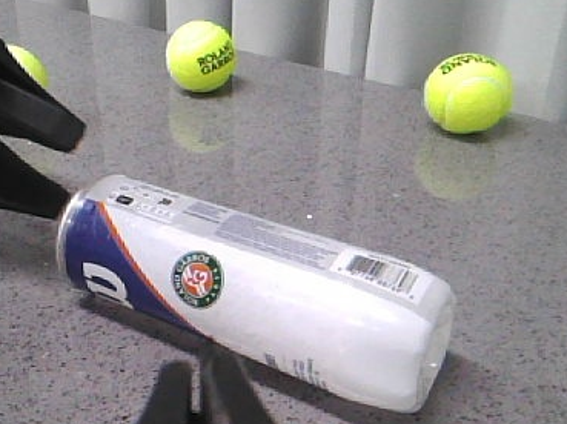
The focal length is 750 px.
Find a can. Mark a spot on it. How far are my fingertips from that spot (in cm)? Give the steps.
Where the fingertips would meet: pixel (206, 414), depth ≈ 11.7 cm
Can: pixel (343, 317), depth ≈ 35.3 cm
Ahead = object depth - fingertip depth = 35.3 - 11.7 = 23.6 cm
Right of the fingertips ≈ 7.0 cm
Down from the fingertips ≈ 2.0 cm
Distance = √(ahead² + right² + down²) = √(23.6² + 7.0² + 2.0²) = 24.7 cm
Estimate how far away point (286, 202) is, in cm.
55.9
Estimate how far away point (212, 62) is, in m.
0.707
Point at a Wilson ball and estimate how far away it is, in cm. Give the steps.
Position in the image: (470, 86)
Edges: (467, 54), (467, 132)
Size in pixels = 132 - 54 = 78 px
True size ≈ 6.4 cm
Depth = focal length · true size / size in pixels = 750 · 6.4 / 78 = 61.5 cm
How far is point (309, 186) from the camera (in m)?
0.578
